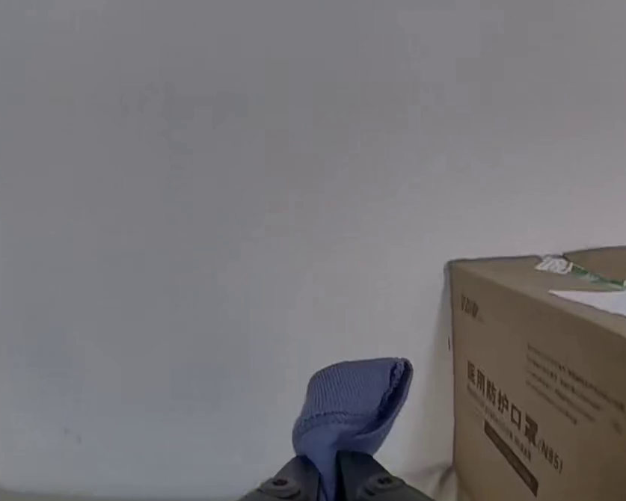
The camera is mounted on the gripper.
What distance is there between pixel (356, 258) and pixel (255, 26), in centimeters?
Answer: About 53.5 cm apart.
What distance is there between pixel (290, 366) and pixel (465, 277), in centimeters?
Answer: About 40.8 cm apart.
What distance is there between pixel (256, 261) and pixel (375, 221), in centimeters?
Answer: About 25.5 cm apart.
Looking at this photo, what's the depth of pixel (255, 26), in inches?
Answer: Around 32.1 in.
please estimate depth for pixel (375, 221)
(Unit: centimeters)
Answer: About 86.4 cm.
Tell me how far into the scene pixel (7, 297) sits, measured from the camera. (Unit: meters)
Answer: I'd say 0.846 m.
